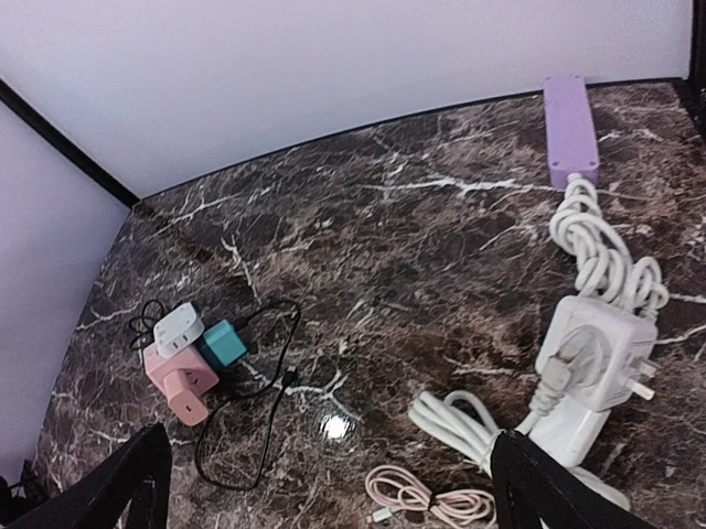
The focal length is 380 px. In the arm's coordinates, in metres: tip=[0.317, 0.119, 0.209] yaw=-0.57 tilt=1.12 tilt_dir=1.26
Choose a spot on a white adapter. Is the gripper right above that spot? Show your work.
White adapter: pixel (596, 353)
Spot straight below the gripper: (472, 472)
Error right in the image ~ 0.094 m
Error up in the image ~ 0.048 m
Image right, in the arm's axes = (cos(yaw), sin(yaw)) = (cos(-0.57), sin(-0.57)) = (0.842, -0.540)
Image up, in the arm's axes = (-sin(yaw), cos(yaw)) = (0.540, 0.842)
Move = error right * image right + error up * image up = 0.094 * (0.842, -0.540) + 0.048 * (0.540, 0.842) = (0.105, -0.010) m
Target = tip + move = (0.317, 0.119) + (0.105, -0.010) = (0.422, 0.109) m
Length of the move = sqrt(0.105**2 + (-0.010)**2) = 0.105 m
Lined up (within 0.02 m)? 0.105 >= 0.02, so no
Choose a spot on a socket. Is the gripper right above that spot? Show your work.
Socket: pixel (174, 364)
Spot straight below the gripper: (472, 472)
Error right in the image ~ -0.267 m
Error up in the image ~ 0.108 m
Image right, in the arm's axes = (cos(yaw), sin(yaw)) = (cos(-0.57), sin(-0.57)) = (0.842, -0.540)
Image up, in the arm's axes = (-sin(yaw), cos(yaw)) = (0.540, 0.842)
Move = error right * image right + error up * image up = -0.267 * (0.842, -0.540) + 0.108 * (0.540, 0.842) = (-0.166, 0.235) m
Target = tip + move = (0.317, 0.119) + (-0.166, 0.235) = (0.151, 0.354) m
Length of the move = sqrt((-0.166)**2 + 0.235**2) = 0.288 m
Lined up (within 0.02 m)? 0.288 >= 0.02, so no
